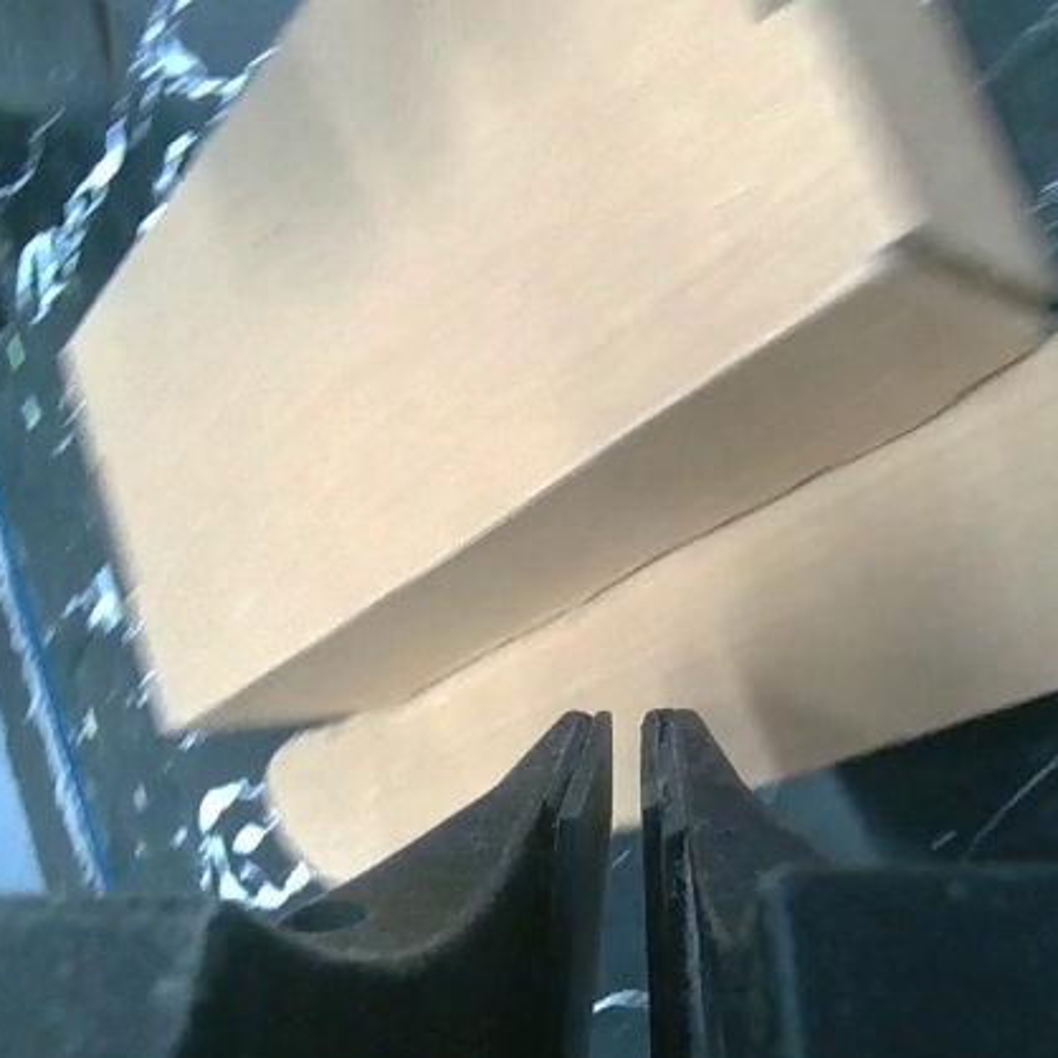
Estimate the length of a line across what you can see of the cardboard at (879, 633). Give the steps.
Real size: about 4.5 cm
Edges: (799, 490), (932, 729)
Apparent size = sqrt((932 - 799)^2 + (729 - 490)^2) = 274 px
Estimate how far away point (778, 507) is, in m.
0.17
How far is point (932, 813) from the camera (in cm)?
16.3
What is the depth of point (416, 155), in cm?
14.4
